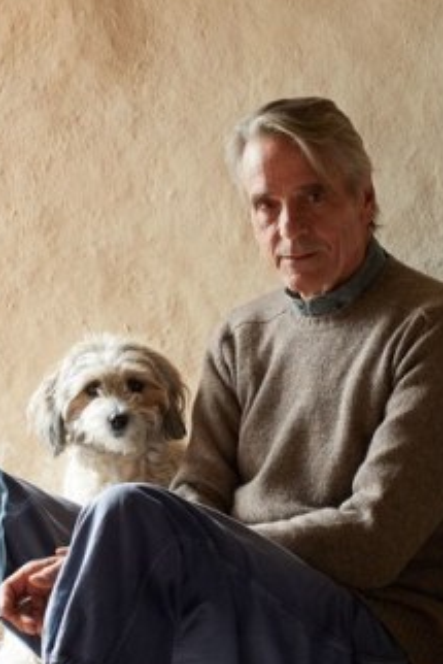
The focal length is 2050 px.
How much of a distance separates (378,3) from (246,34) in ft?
0.98

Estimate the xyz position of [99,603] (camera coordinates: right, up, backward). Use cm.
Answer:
(-17, -37, -283)

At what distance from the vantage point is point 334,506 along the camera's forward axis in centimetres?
340

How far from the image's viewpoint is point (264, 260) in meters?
3.90

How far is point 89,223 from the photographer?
4110 millimetres

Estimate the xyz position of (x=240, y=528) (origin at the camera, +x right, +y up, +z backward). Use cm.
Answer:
(3, -29, -305)

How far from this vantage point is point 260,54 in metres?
3.90

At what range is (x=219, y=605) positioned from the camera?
2.99m

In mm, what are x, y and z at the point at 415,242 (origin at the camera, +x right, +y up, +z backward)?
(348, 161, -3699)

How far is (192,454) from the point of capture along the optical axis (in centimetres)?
362

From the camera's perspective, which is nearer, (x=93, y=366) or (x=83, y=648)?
(x=83, y=648)

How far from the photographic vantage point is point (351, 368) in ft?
11.2

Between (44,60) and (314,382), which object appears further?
(44,60)

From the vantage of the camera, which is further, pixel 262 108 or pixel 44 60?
pixel 44 60

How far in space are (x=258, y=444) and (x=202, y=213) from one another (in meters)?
0.61

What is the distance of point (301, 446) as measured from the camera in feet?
11.4

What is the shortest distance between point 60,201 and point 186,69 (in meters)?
0.39

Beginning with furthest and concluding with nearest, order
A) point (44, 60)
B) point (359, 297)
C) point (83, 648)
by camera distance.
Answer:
1. point (44, 60)
2. point (359, 297)
3. point (83, 648)

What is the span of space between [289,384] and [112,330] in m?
0.68

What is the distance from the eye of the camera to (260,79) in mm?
3897

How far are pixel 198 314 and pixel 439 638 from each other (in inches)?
37.8

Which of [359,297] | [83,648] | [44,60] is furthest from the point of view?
[44,60]

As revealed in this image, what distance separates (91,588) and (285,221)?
2.77 feet
